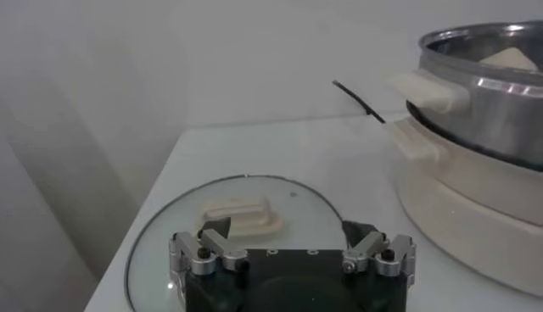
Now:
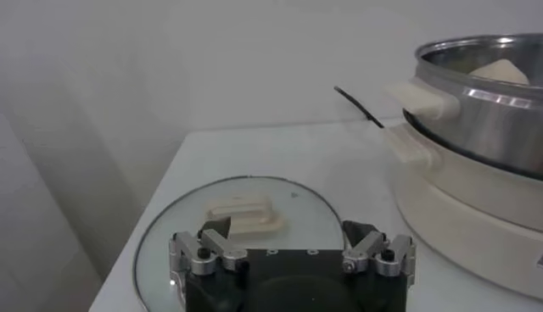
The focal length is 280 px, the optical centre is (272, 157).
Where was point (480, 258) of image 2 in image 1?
[490, 258]
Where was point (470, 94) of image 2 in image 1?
[479, 84]
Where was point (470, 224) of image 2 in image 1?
[480, 222]
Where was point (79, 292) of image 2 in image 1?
[74, 296]
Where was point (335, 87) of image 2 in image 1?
[333, 81]
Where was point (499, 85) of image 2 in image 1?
[511, 73]
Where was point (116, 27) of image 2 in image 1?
[106, 22]
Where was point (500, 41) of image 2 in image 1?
[508, 28]
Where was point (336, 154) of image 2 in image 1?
[336, 151]
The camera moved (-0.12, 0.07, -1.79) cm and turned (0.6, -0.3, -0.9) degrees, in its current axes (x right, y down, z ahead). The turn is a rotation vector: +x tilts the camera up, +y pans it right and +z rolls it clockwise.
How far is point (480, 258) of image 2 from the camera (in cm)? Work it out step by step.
Match in image 1: (490, 258)
Lens distortion: small
Without the rotation = (490, 258) rotated by (-0.6, 0.3, 0.9) degrees = (492, 265)
Disparity in x = 492 - 480 = 12 px
Pixels from centre = 492 - 272 = 220 px
Depth = (focal length × move right - pixels from centre × move ahead) / disparity = (280 × (-0.12) - 220 × (-1.79)) / 12 = (-33.6 - (-393.8)) / 12 = 360.2 / 12 = 30.0 cm
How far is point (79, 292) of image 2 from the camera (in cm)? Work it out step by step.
Match in image 1: (74, 296)
Lens distortion: small
Without the rotation = (74, 296) rotated by (-0.6, 0.3, 0.9) degrees = (73, 296)
Disparity in x = 73 - 79 = -6 px, too small to triangulate
Estimated depth ≈ 70.2 cm
